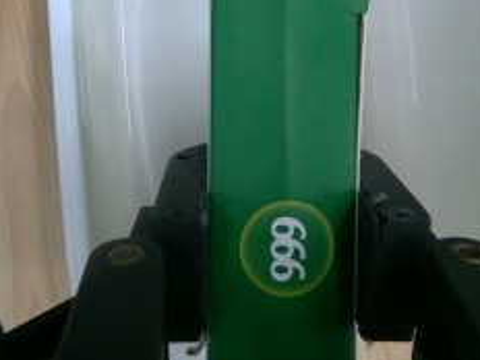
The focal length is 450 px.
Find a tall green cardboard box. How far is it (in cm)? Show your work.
Pixel: (286, 13)
Edge pixels: (209, 188), (354, 190)
Size in pixels = √((354 − 209)² + (190 − 188)²) = 145 px
Physical size ≈ 2.7 cm
Distance from the camera = focal length × physical size ÷ size in pixels = 450 × 2.7 ÷ 145 = 8.4 cm
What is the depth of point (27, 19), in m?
0.266
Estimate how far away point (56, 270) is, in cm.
26.2
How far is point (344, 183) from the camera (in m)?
0.083
